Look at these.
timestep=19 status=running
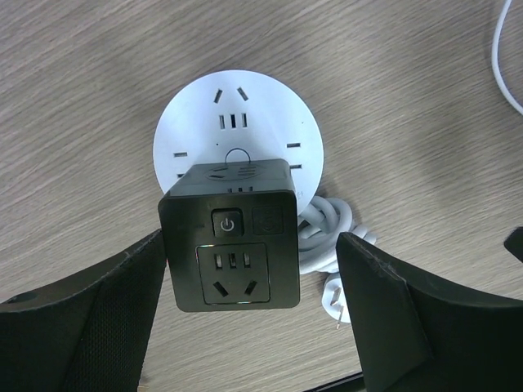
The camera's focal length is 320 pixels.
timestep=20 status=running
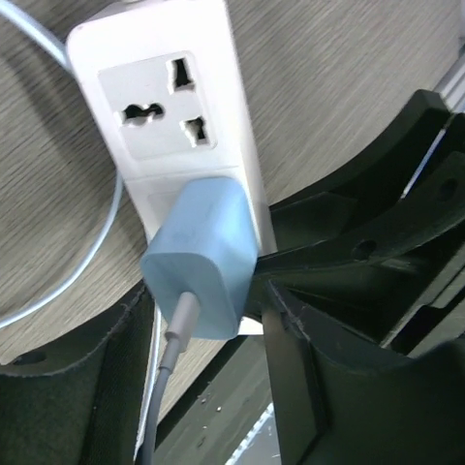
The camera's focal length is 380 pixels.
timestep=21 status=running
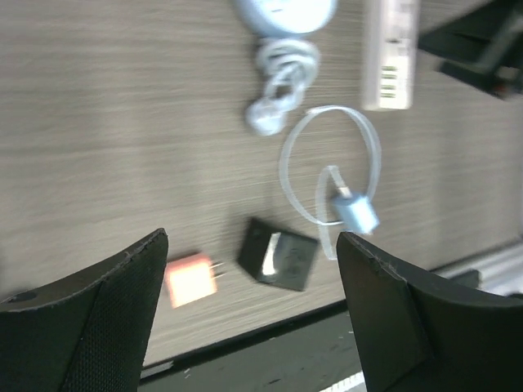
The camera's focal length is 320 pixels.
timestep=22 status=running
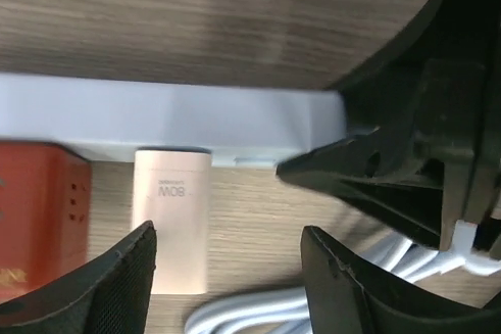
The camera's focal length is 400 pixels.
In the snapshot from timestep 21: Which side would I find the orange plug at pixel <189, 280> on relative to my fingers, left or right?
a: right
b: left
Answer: b
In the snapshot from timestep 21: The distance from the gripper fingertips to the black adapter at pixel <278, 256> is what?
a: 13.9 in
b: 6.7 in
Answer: b
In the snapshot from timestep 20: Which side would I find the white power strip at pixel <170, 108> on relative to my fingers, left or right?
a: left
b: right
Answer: a
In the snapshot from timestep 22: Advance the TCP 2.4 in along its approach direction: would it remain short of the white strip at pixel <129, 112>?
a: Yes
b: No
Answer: b
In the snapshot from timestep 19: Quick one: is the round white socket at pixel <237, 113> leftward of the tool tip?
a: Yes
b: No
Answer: a
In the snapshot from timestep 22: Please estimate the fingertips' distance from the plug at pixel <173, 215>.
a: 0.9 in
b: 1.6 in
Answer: a
